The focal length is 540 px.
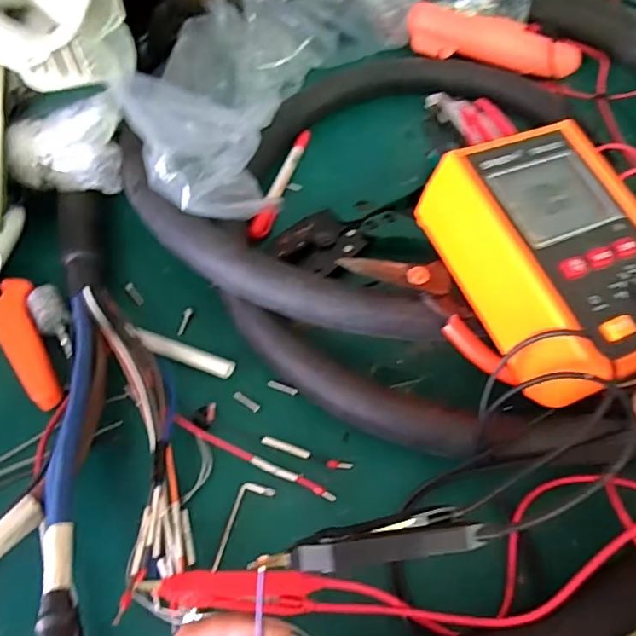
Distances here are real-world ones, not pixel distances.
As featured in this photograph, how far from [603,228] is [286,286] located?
19.4cm

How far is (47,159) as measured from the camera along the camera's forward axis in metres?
0.417

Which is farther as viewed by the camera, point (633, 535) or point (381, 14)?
point (381, 14)

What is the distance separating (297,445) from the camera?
13.87 inches

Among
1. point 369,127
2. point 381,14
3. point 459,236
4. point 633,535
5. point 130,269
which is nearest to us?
point 633,535

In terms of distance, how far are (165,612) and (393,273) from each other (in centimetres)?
23.1

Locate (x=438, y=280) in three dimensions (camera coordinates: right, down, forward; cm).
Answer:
(7.9, -2.5, 35.3)

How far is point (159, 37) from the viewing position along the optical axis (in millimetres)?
555

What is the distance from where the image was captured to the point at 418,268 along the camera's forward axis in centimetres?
35.3

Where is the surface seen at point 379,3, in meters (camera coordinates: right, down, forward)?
(0.065, -0.326, 0.568)

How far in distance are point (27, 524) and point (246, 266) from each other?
7.60 inches

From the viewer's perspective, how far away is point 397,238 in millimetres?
436

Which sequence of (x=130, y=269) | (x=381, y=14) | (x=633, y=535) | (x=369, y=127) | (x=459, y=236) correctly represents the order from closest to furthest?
(x=633, y=535) → (x=459, y=236) → (x=130, y=269) → (x=369, y=127) → (x=381, y=14)

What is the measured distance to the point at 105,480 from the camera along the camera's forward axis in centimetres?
33.9

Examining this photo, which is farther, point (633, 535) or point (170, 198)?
point (170, 198)

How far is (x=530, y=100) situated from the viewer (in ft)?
1.722

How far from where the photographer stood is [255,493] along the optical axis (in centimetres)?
33.8

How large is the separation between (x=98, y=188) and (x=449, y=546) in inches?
14.15

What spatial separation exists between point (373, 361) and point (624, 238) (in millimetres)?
176

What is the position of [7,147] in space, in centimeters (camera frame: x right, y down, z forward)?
(-23.6, -12.9, 42.1)

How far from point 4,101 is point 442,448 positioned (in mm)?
414

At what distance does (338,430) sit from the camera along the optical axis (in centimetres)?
36.1

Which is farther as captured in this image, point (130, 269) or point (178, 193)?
point (130, 269)
